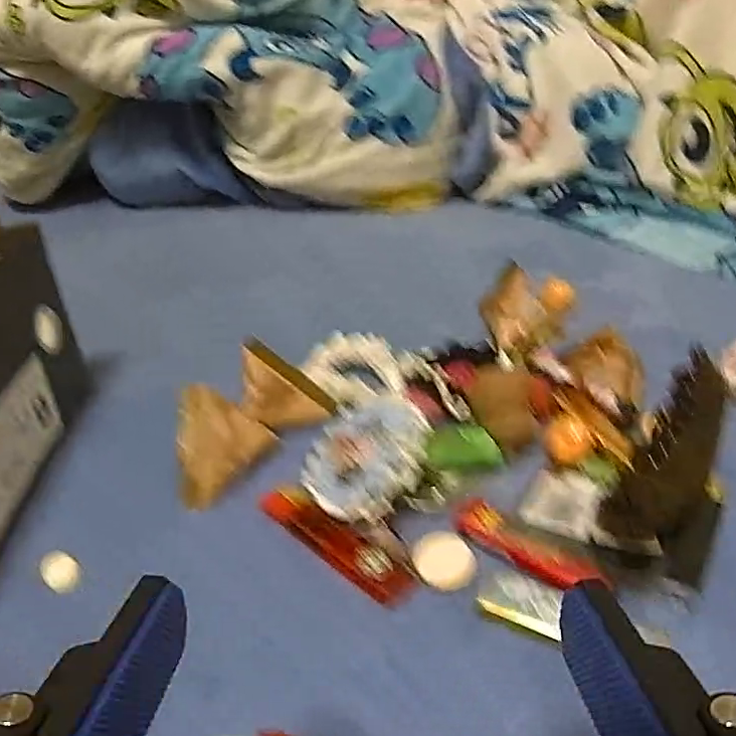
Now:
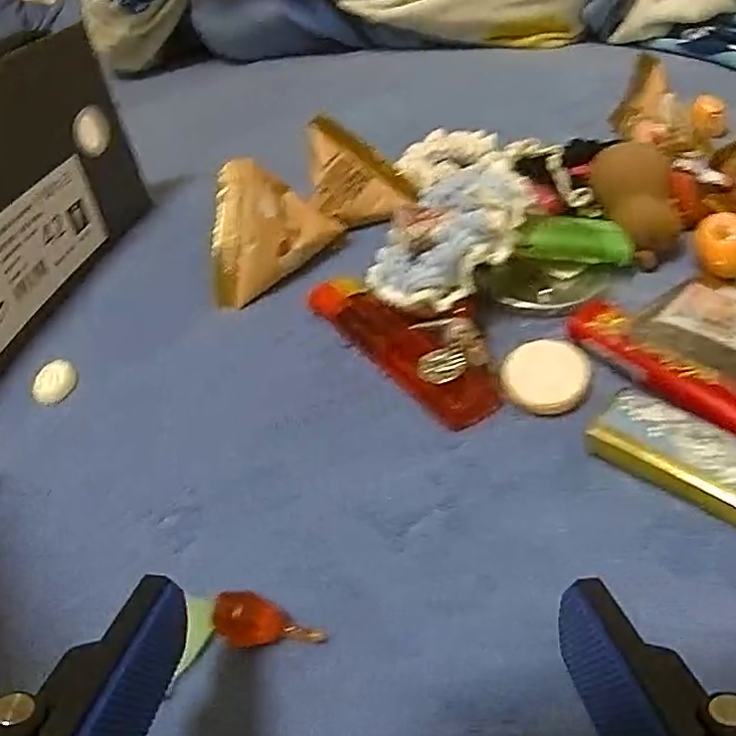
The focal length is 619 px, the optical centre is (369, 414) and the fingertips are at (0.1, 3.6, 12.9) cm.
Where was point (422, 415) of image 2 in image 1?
[364, 597]
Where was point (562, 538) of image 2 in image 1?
[470, 673]
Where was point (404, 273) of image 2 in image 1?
[336, 487]
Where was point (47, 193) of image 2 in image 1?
[18, 391]
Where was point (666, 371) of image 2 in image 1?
[527, 554]
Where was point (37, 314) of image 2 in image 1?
[21, 502]
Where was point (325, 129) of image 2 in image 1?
[256, 351]
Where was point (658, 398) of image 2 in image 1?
[522, 574]
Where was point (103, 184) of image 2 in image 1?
[57, 377]
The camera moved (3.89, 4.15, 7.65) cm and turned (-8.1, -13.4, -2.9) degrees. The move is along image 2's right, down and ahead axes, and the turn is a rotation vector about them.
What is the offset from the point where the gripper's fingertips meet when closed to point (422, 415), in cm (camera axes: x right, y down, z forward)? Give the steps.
Match in image 1: (364, 597)
Lens distortion: too large to triangulate
Depth ≈ 17.6 cm
Right of the camera = (x - centre x) * depth / focal length = (422 - 369) * 17.6 / 619 = 1.5 cm
Down from the camera = (y - centre y) * depth / focal length = (415 - 414) * 17.6 / 619 = 0.0 cm
From the fingertips = (right, down, depth) - fingertips = (1.5, 0.0, 17.6) - (0.1, 3.6, 12.9) = (1.4, -3.6, 4.7) cm
Between the fingers? no
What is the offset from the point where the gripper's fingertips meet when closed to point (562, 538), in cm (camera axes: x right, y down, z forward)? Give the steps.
Match in image 1: (470, 673)
Lens distortion: too large to triangulate
Depth ≈ 13.8 cm
Right of the camera ≈ 4.5 cm
Down from the camera ≈ 2.9 cm
From the fingertips = (right, down, depth) - fingertips = (4.5, 2.9, 13.8) - (0.1, 3.6, 12.9) = (4.4, -0.7, 0.9) cm
Between the fingers? maybe
